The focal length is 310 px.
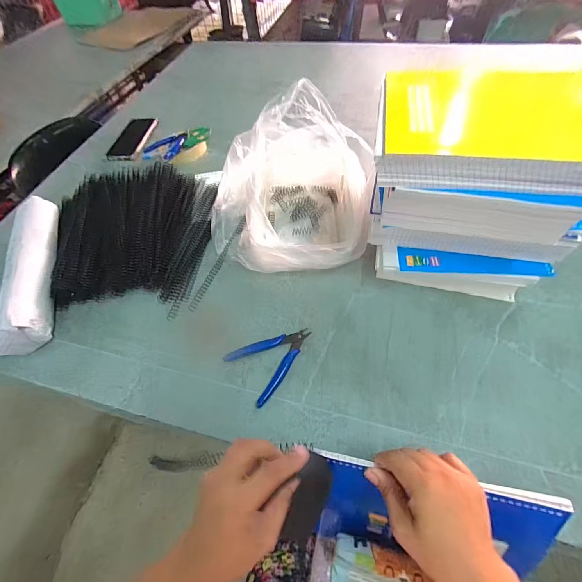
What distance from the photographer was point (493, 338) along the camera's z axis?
1.376 feet

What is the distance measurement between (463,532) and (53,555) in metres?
1.489

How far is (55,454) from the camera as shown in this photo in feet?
4.218

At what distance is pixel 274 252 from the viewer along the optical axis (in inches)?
17.90

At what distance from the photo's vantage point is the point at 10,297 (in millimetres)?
459

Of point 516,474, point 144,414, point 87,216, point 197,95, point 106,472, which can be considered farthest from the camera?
point 106,472

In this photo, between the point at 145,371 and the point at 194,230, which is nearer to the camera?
the point at 145,371

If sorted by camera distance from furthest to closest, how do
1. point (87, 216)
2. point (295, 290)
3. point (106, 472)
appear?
point (106, 472), point (87, 216), point (295, 290)

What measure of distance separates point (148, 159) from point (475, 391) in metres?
0.752

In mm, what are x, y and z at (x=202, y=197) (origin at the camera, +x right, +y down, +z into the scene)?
(-182, -194, 634)

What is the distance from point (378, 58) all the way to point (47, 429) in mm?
1885

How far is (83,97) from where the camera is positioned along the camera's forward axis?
1.347 meters

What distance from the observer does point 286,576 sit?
1.337 ft

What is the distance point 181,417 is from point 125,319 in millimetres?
193

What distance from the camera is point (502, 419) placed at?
363mm

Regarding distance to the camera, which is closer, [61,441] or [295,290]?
[295,290]

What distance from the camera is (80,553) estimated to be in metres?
1.100

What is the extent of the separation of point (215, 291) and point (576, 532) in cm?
51.1

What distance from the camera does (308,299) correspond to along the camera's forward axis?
48.0 centimetres

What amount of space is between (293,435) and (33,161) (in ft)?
3.927

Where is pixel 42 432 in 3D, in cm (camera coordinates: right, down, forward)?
(-106.3, 60.7, 130.8)

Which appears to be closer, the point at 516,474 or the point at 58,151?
the point at 516,474

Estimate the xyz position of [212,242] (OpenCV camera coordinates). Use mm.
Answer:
(-141, -87, 552)
